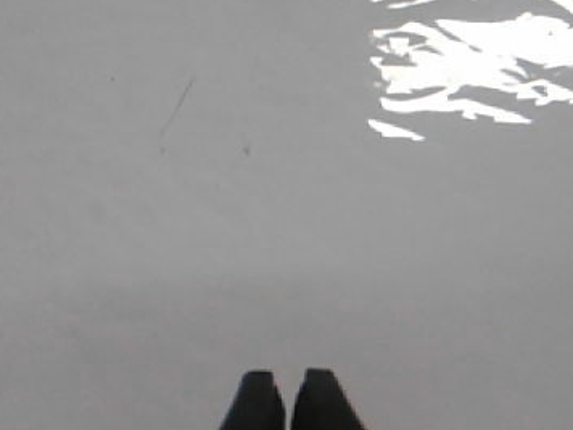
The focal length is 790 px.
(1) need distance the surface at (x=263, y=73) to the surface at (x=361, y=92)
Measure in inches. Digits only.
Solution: 1.0
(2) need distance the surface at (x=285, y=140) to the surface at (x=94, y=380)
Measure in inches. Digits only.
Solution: 2.8
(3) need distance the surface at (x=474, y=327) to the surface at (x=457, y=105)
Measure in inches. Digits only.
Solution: 2.1
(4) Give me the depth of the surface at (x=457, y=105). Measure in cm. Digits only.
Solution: 18.7
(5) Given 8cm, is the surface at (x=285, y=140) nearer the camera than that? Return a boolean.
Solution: False
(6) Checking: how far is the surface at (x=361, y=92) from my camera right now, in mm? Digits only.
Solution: 191
